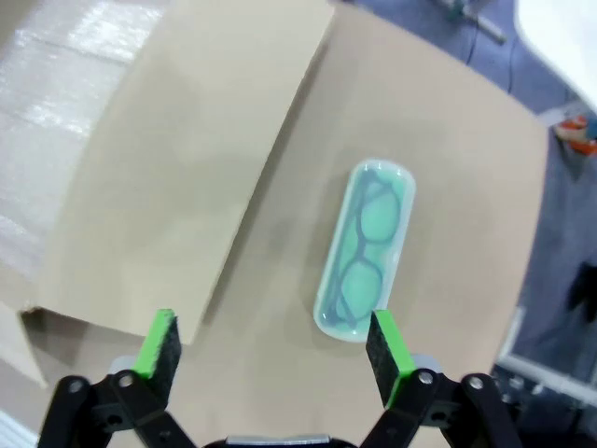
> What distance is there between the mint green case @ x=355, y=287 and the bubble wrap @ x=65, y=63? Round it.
0.37 m
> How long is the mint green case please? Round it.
0.16 m
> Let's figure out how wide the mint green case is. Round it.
0.06 m
